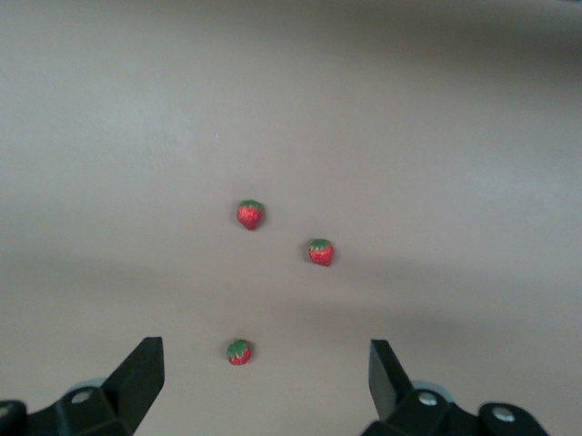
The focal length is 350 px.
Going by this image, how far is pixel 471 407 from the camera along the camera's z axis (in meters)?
0.486

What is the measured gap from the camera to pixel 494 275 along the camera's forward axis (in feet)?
1.538

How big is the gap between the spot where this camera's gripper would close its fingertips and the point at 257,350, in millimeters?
338

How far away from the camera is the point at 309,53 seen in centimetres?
44.2

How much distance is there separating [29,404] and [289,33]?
611mm

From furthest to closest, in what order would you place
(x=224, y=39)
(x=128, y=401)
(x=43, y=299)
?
(x=43, y=299) → (x=224, y=39) → (x=128, y=401)

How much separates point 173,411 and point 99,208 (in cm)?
29.6

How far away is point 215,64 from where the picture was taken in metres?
0.443

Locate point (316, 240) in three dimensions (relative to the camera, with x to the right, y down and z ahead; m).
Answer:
(0.029, 0.027, 0.459)

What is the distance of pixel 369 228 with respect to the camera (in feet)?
1.519

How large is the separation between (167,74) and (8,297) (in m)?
0.368

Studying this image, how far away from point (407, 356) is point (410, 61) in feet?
1.280

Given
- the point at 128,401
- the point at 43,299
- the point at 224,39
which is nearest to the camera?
the point at 128,401

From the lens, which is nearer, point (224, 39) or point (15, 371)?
point (224, 39)

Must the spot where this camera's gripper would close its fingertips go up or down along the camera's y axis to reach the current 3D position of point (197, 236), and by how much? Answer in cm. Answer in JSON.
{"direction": "up", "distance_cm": 3.7}

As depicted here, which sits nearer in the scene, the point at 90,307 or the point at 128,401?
the point at 128,401

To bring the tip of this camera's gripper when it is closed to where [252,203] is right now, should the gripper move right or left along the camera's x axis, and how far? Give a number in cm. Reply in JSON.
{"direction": "left", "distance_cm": 4.1}

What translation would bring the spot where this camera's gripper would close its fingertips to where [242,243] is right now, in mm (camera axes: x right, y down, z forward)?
(-56, -27, 301)

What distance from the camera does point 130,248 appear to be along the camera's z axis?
46.5 centimetres

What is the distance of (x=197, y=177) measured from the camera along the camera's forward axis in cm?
45.6

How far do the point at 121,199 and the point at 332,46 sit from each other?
0.335 meters

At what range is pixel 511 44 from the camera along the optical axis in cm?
44.1

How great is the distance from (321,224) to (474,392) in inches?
12.51

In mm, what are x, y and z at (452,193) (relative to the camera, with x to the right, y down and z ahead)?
(208, -33, 458)

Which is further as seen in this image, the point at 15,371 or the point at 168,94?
the point at 15,371

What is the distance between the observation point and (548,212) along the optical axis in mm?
461

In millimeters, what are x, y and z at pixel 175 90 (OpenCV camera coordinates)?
(-150, -164, 446)
